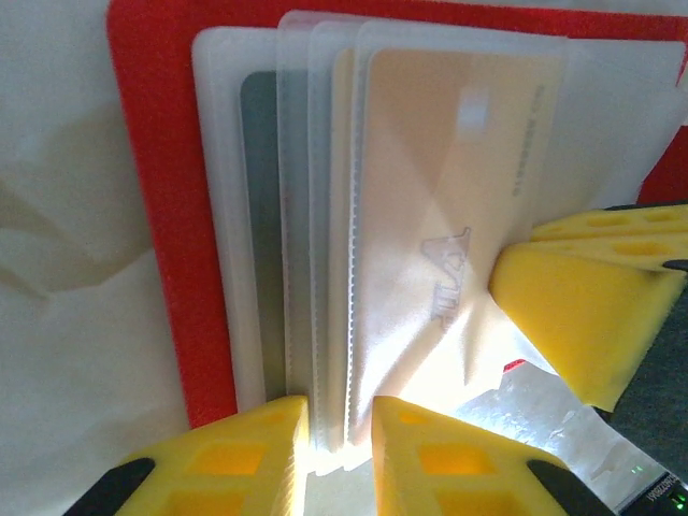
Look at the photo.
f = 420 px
If the tan-gold credit card at (x=452, y=172) were turned to face the thin dark grey credit card at (x=261, y=215), would it be facing to the right or left in the photo? Format: JSON
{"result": "left"}
Interpolating halfway from the thin dark grey credit card at (x=261, y=215) toward the tan-gold credit card at (x=452, y=172), is the new point to the right or left of where you started? Format: JSON
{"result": "right"}
